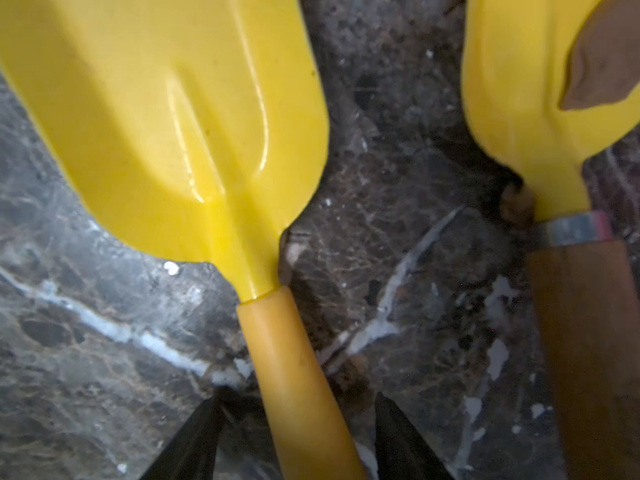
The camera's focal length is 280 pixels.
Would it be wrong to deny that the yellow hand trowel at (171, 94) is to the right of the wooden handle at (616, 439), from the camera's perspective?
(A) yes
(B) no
B

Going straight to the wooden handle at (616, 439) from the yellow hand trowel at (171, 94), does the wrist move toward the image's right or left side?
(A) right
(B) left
A

